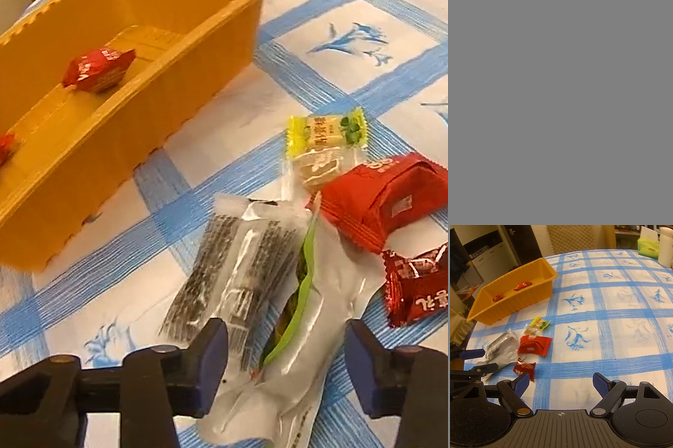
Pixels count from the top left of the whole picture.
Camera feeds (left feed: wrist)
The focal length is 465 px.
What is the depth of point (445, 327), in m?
0.188
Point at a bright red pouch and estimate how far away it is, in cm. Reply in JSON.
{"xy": [389, 199], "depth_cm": 20.5}
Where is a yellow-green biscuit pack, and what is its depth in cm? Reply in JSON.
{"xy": [323, 136], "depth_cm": 24.9}
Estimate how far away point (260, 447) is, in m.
0.171
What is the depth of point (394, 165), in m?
0.212
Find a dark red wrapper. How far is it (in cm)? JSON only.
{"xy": [442, 275], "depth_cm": 18.8}
